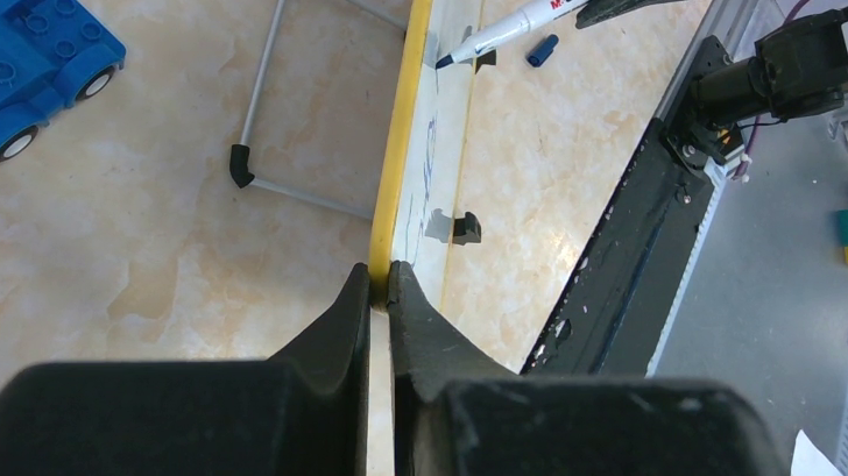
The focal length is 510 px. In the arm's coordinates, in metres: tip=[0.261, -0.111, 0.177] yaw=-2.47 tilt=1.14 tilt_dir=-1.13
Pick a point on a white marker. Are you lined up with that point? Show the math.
White marker: pixel (557, 2)
Where the gripper would land if lowered straight down: (251, 296)
Error right in the picture ≈ 0.057 m
Error up in the picture ≈ 0.095 m
Picture right, in the arm's axes = (cos(yaw), sin(yaw)) = (cos(-2.47), sin(-2.47)) = (-0.783, -0.622)
Picture up, in the arm's axes = (-sin(yaw), cos(yaw)) = (0.622, -0.783)
Move = error right × picture right + error up × picture up = 0.057 × (-0.783, -0.622) + 0.095 × (0.622, -0.783) = (0.014, -0.110) m
Goal = tip + move = (0.261, -0.111) + (0.014, -0.110) = (0.275, -0.221) m
Distance to move = √(0.014² + (-0.110)²) = 0.111 m
Lined up (within 0.02 m)? 0.111 ≥ 0.02, so no
